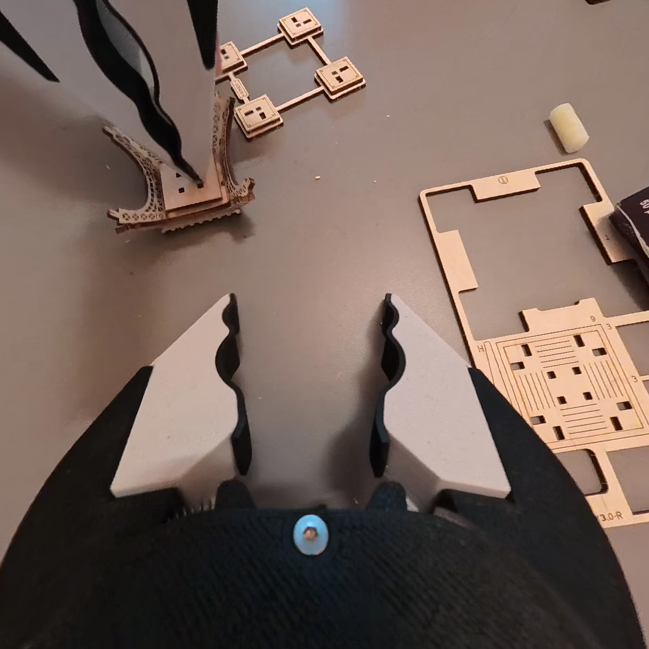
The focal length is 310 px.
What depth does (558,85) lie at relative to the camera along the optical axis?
188 millimetres

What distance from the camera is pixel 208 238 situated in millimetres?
171

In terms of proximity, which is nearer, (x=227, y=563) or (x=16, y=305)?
(x=227, y=563)

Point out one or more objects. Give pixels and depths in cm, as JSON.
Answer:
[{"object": "matte grey table", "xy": [340, 234], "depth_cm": 16.7}, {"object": "cut-out wooden sheet", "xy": [561, 384], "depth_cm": 13.8}]

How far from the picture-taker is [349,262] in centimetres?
16.2

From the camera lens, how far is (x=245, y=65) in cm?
20.4

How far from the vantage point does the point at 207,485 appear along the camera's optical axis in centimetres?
6.6

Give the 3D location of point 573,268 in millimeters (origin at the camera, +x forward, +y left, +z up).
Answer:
(155, -121, 27)

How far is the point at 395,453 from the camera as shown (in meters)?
0.070

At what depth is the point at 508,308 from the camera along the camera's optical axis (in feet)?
0.496

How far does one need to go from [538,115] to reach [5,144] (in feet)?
1.128

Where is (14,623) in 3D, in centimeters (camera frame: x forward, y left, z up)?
(4.2, 4.4, -4.3)

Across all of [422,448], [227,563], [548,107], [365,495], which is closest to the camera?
[227,563]

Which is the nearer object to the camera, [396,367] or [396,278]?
[396,367]

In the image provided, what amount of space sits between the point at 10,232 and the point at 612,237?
33.5 centimetres

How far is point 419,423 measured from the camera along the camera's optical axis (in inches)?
2.92

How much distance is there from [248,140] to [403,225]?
0.111m

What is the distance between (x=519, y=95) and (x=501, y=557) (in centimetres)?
23.8
